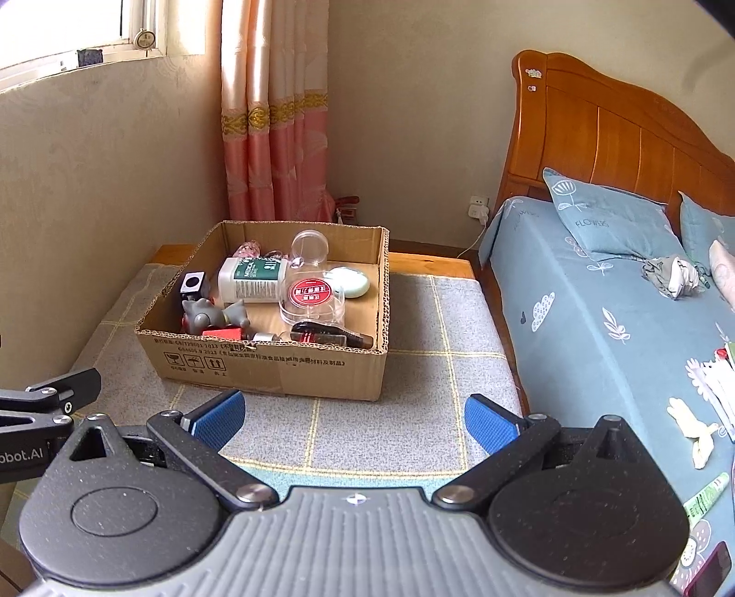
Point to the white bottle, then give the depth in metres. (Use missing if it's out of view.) (253, 278), 0.385 metres
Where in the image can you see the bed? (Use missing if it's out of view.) (597, 331)
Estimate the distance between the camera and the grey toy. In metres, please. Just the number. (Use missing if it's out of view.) 0.328
